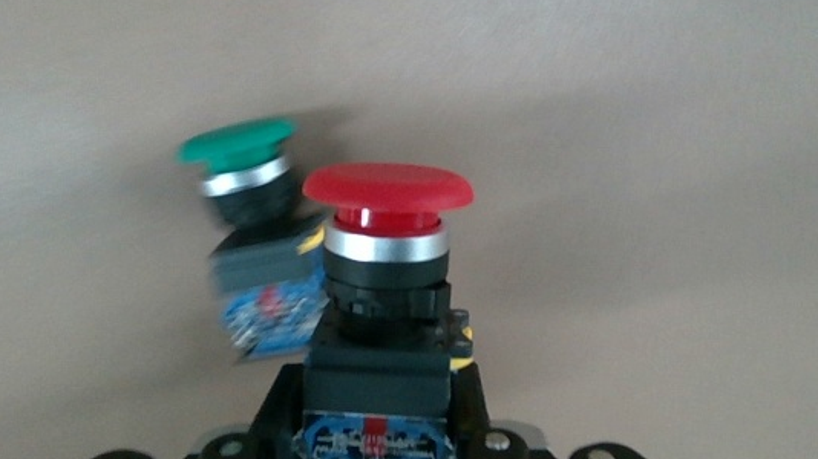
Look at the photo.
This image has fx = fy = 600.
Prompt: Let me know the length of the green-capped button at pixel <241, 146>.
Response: close to 3.8cm

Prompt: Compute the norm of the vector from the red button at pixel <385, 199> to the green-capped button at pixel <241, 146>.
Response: ~8.5cm

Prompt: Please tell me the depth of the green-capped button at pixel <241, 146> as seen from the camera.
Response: 20.0cm or so.

